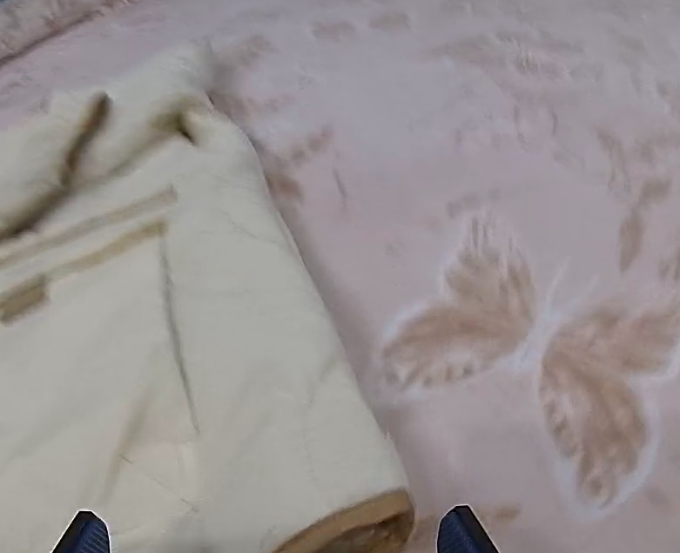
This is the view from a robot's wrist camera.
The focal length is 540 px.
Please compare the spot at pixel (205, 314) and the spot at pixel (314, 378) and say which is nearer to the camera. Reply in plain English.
The spot at pixel (314, 378) is the nearer one.
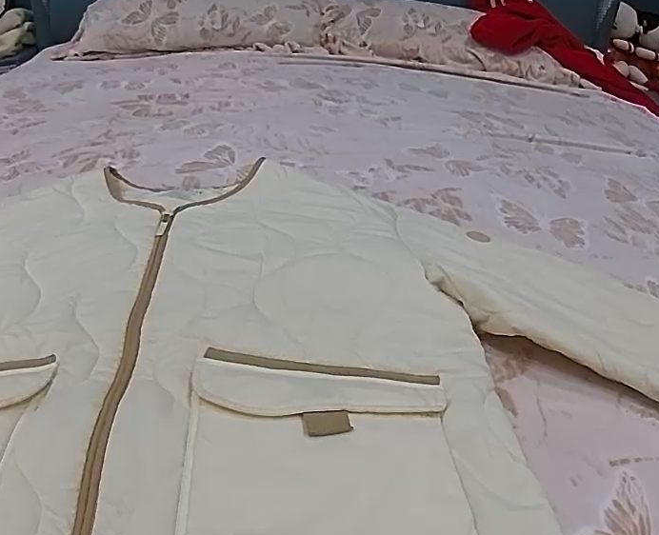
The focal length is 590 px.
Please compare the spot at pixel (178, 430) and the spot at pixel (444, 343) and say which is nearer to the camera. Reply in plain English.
The spot at pixel (178, 430) is the nearer one.
